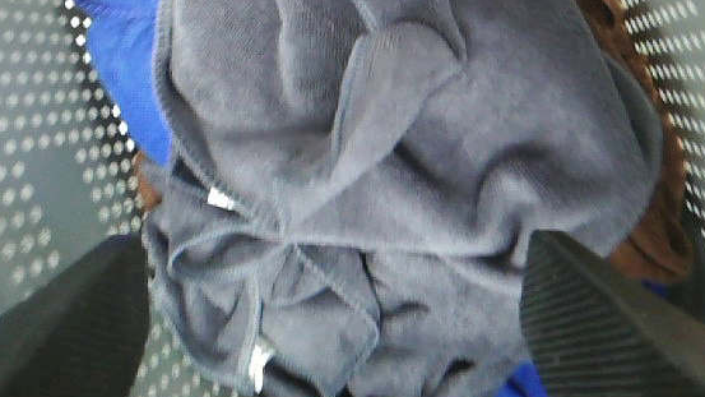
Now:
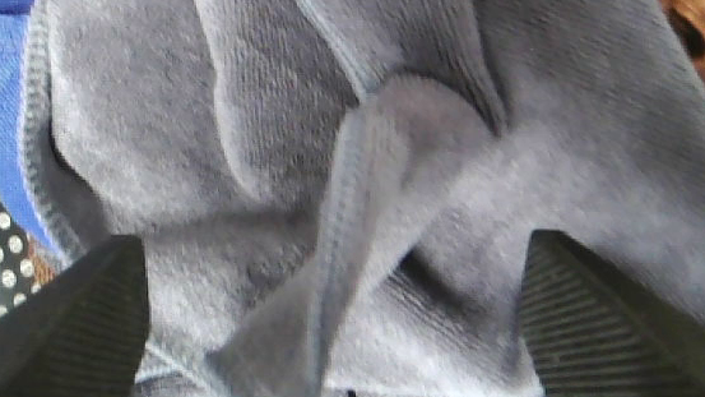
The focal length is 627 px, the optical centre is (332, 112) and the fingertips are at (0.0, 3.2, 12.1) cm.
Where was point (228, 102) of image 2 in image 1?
[288, 42]
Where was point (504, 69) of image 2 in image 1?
[463, 16]
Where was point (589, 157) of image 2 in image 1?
[518, 73]
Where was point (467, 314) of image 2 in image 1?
[442, 188]
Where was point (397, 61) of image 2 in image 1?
[397, 12]
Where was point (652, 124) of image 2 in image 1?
[552, 46]
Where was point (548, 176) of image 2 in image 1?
[496, 91]
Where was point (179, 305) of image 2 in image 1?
[250, 178]
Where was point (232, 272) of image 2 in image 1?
[286, 156]
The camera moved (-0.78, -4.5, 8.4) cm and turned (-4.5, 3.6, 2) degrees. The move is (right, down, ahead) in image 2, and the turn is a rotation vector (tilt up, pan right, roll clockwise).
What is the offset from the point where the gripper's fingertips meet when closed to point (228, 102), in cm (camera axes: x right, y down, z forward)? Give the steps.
In image 1: (288, 42)
Lens distortion: small
With the camera's turn undone = (288, 42) rotated by (4.5, -3.6, -2) degrees = (244, -7)
Parallax in y = -7 − 102 = -109 px
Pixels from centre = -7 − 112 = -119 px
Depth = (focal length × move down − pixels from centre × move ahead) ÷ parallax = (627 × (-4.5) − (-119) × 8.4) ÷ (-109) = (-2821.5 − (-999.6)) ÷ (-109) = -1821.9 ÷ (-109) = 16.7 cm
Right of the camera = (x − centre x) × depth ÷ focal length = (228 − 332) × 16.7 ÷ 627 = -2.8 cm
Down from the camera = (y − centre y) × depth ÷ focal length = (102 − 112) × 16.7 ÷ 627 = -0.3 cm
From the fingertips = (right, down, depth) − fingertips = (-2.8, -0.3, 16.7) − (0.0, 3.2, 12.1) = (-2.8, -3.5, 4.6) cm
Would the fingertips close on that exact spot? no
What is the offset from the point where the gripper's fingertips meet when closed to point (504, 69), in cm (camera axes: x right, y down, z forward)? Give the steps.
In image 1: (463, 16)
Lens distortion: small
With the camera's turn undone = (463, 16) rotated by (4.5, -3.6, -2) degrees = (420, -38)
Parallax in y = -38 − 69 = -107 px
Pixels from centre = -38 − 112 = -150 px
Depth = (focal length × move down − pixels from centre × move ahead) ÷ parallax = (627 × (-4.5) − (-150) × 8.4) ÷ (-107) = (-2821.5 − (-1260)) ÷ (-107) = -1561.5 ÷ (-107) = 14.6 cm
Right of the camera = (x − centre x) × depth ÷ focal length = (504 − 332) × 14.6 ÷ 627 = 4.0 cm
Down from the camera = (y − centre y) × depth ÷ focal length = (69 − 112) × 14.6 ÷ 627 = -1.0 cm
From the fingertips = (right, down, depth) − fingertips = (4.0, -1.0, 14.6) − (0.0, 3.2, 12.1) = (4.0, -4.2, 2.5) cm
Would the fingertips close on that exact spot? no
